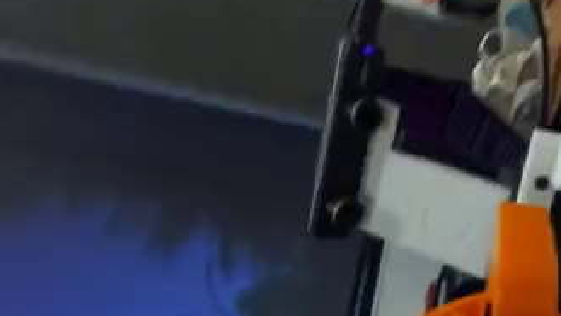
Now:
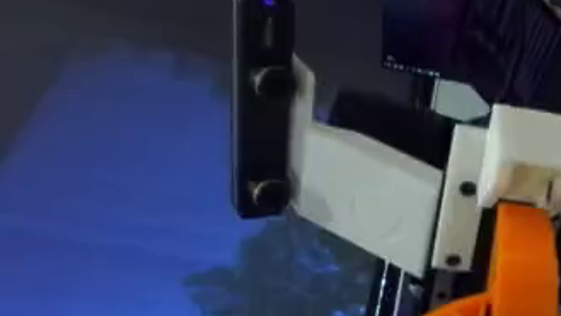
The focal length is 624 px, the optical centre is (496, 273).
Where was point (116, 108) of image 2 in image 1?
[59, 247]
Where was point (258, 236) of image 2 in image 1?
out of view
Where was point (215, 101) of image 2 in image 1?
[164, 242]
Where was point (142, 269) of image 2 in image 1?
out of view
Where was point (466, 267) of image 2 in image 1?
hidden
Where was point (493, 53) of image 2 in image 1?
hidden
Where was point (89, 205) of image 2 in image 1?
out of view
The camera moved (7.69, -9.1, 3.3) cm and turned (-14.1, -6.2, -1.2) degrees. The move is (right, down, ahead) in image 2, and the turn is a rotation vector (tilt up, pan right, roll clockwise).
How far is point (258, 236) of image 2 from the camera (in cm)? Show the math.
Match in image 1: out of view, so can't triangulate
Estimated depth ≈ 243.9 cm
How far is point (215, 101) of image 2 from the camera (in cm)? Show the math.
Match in image 1: (164, 242)
Lens distortion: small
With the camera's turn undone = (164, 242) rotated by (14.1, 6.2, 1.2) degrees = (236, 82)
Shift in x = 236 - 215 = 21 px
Pixels from centre = 236 - 496 = -260 px
Depth = (focal length * move right - pixels from centre * move ahead) / shift = (624 * 7.69 - (-260) * 3.3) / 21 = (4798.56 - (-858)) / 21 = 5656.56 / 21 = 269.4 cm
